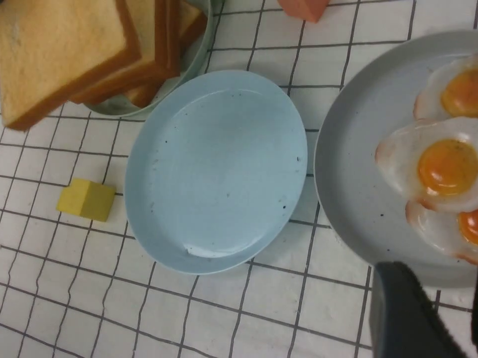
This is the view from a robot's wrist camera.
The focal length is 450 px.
[request] Someone mistakenly called the smaller of these two the bigger one. Which did they call bigger, the yellow block located at <85, 200> or the light-blue plate located at <218, 158>?
[reply] the yellow block
[request] If you covered the half of the photo that doesn't show the yellow block located at <85, 200>, which half would stay visible, left or right?
[reply] left
[request] Suppose the yellow block located at <85, 200> gets nudged to the right in the picture; would it end up more centred?
[reply] yes
[request] With a single light equally far from each, which of the light-blue plate located at <218, 158> or the yellow block located at <85, 200> would shade a tinier patch of the surface behind it?
[reply] the yellow block
